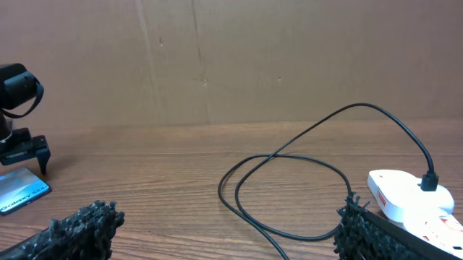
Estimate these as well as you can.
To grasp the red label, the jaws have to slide right.
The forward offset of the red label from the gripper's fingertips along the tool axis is 17 cm.
